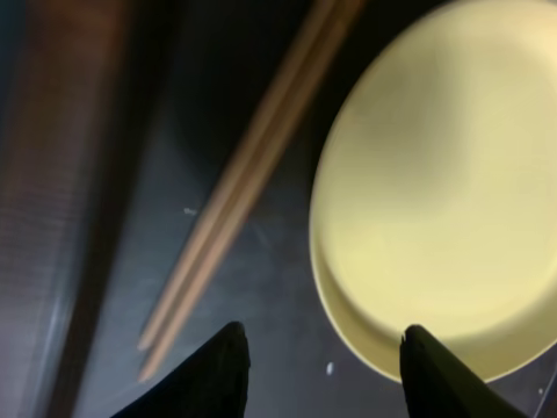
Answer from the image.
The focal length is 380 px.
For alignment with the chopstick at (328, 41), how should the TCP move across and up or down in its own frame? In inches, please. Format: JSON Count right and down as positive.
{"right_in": 0.1, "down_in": -2.6}

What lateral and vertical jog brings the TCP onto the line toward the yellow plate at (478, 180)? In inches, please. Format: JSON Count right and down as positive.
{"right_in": 3.1, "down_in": 0.0}

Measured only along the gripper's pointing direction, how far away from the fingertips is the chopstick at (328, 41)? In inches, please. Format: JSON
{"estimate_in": 3.7}

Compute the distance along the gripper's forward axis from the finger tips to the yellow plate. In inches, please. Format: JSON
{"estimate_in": 4.2}

